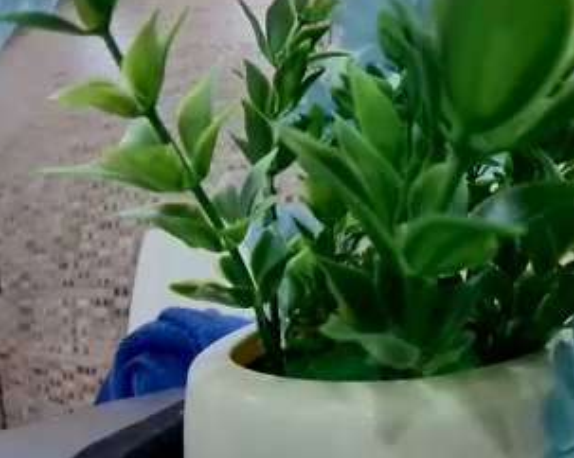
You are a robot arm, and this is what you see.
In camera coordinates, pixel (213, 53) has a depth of 6 ft.
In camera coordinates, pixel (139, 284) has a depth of 6 ft.
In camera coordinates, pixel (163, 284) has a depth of 6 ft.
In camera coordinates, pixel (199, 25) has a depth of 7 ft.
